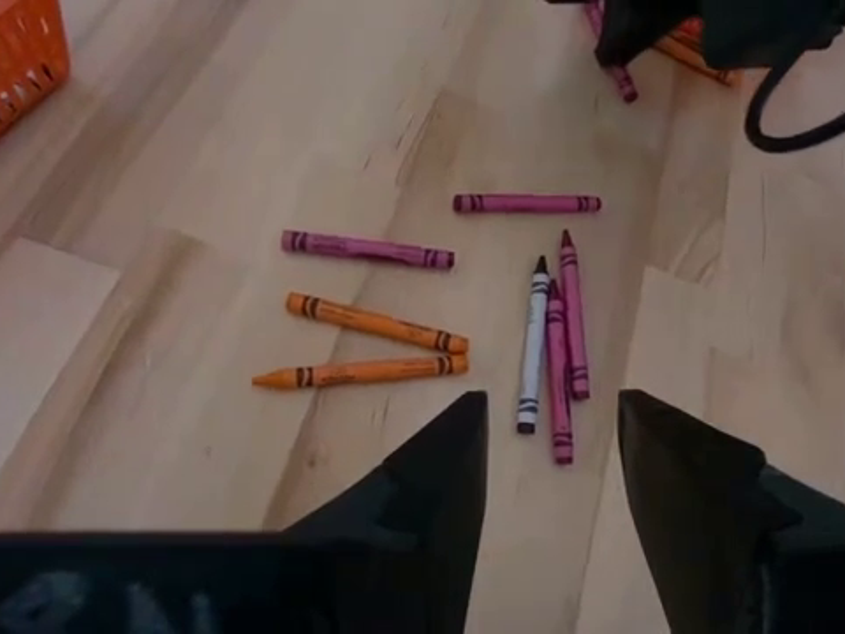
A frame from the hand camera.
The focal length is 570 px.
Getting the orange crayon at (307, 307) to the thin magenta crayon at (569, 258) means moving it which way on screen, right or left? Right.
Pretend the robot grabs the white crayon at (537, 293) and brings it to the orange crayon at (307, 307). Does the gripper carry it left or right in the frame? Left.
